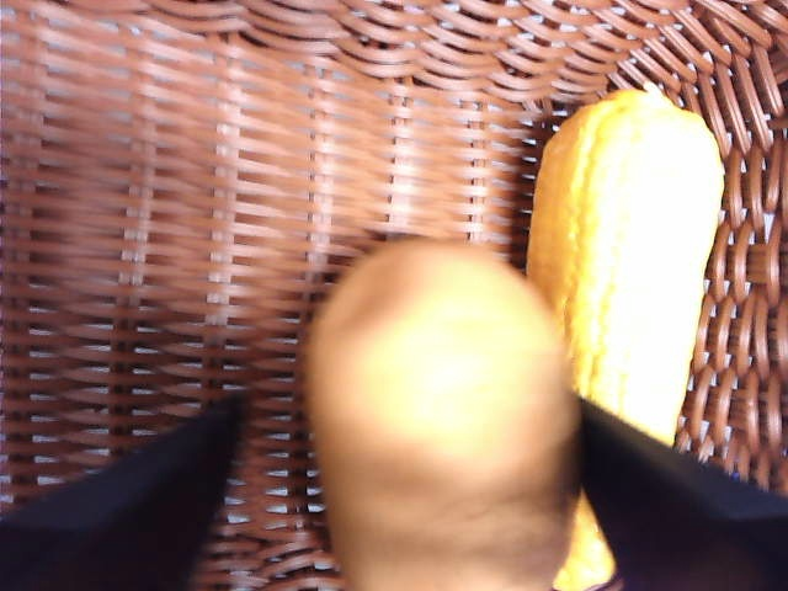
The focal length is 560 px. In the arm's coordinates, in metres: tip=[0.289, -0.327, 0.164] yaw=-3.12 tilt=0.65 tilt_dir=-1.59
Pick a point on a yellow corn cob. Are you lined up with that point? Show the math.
Yellow corn cob: at (634, 246)
Going straight down, the gripper lands at: (402, 409)
Gap right in the image ~ 0.051 m
Gap up in the image ~ 0.034 m
Image right, in the arm's axes = (cos(yaw), sin(yaw)) = (cos(-3.12), sin(-3.12)) = (-1.000, -0.022)
Image up, in the arm's axes = (-sin(yaw), cos(yaw)) = (0.022, -1.000)
Move = gap right * image right + gap up * image up = 0.051 * (-1.000, -0.022) + 0.034 * (0.022, -1.000) = (-0.050, -0.035) m
Target = tip + move = (0.289, -0.327) + (-0.050, -0.035) = (0.239, -0.362) m
Length of the move = sqrt((-0.050)**2 + (-0.035)**2) = 0.061 m
Lined up (within 0.02 m)? 0.061 >= 0.02, so no
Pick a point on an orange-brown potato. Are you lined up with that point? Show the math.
Orange-brown potato: at (443, 420)
Going straight down, the gripper lands at: (402, 409)
Gap right in the image ~ 0.006 m
Gap up in the image ~ -0.005 m
Image right, in the arm's axes = (cos(yaw), sin(yaw)) = (cos(-3.12), sin(-3.12)) = (-1.000, -0.022)
Image up, in the arm's axes = (-sin(yaw), cos(yaw)) = (0.022, -1.000)
Move = gap right * image right + gap up * image up = 0.006 * (-1.000, -0.022) + (-0.005) * (0.022, -1.000) = (-0.006, 0.005) m
Target = tip + move = (0.289, -0.327) + (-0.006, 0.005) = (0.283, -0.322) m
Length of the move = sqrt((-0.006)**2 + 0.005**2) = 0.008 m
Lined up (within 0.02 m)? 0.008 < 0.02, so yes
